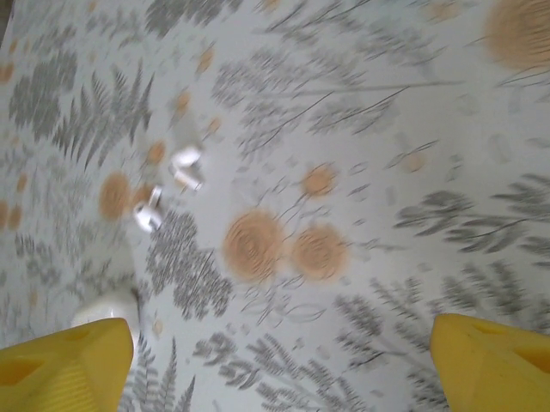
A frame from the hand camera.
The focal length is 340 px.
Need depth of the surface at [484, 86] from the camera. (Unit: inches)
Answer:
5.8 inches
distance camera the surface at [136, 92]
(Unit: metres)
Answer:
0.284 metres
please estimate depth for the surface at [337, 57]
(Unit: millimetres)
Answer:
189 millimetres
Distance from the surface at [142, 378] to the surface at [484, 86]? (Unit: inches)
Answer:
10.3 inches
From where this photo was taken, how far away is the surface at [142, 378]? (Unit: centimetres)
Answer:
22.5 centimetres
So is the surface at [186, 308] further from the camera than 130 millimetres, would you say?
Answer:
yep
